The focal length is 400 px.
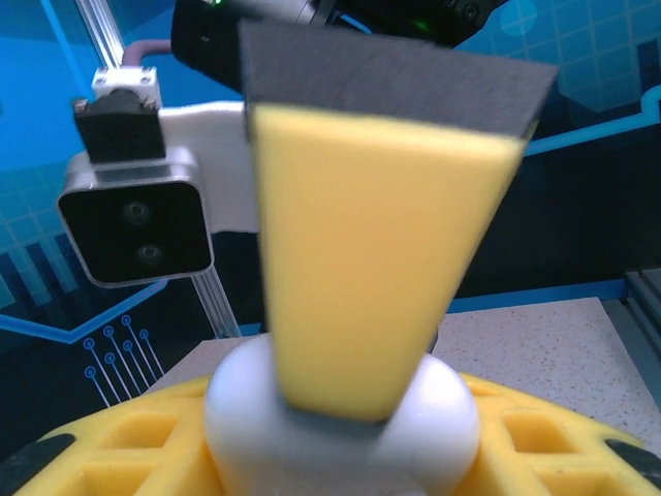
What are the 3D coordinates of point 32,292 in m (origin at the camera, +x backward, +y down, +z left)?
(-0.566, 0.065, 0.424)

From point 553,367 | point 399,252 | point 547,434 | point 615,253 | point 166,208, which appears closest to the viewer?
point 399,252

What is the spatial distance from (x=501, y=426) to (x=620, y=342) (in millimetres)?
478

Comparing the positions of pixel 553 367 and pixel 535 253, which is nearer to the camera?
pixel 553 367

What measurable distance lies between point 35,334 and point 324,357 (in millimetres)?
664

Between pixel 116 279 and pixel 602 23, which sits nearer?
pixel 116 279

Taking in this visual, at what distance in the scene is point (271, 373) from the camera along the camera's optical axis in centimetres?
6.1

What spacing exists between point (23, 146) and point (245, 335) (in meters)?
0.50

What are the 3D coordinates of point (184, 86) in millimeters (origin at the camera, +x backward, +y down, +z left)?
(-724, -292, 265)

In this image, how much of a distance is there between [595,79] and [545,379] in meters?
0.38

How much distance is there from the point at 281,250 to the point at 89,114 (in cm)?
10.4

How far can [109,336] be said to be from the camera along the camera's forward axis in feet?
2.14

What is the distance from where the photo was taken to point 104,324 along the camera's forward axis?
650 mm

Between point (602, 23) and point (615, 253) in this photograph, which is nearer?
point (602, 23)

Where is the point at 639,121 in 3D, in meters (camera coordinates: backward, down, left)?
(-0.509, -0.161, -0.396)

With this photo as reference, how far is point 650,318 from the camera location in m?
0.47

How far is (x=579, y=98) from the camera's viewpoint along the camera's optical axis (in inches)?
20.60

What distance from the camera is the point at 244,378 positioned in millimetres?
61

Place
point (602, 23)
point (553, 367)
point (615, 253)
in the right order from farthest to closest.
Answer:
point (615, 253) → point (602, 23) → point (553, 367)

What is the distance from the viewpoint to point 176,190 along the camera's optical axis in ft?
0.41

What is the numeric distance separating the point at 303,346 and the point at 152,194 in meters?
0.10

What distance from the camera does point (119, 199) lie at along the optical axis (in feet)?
0.40

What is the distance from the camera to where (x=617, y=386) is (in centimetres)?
37.9
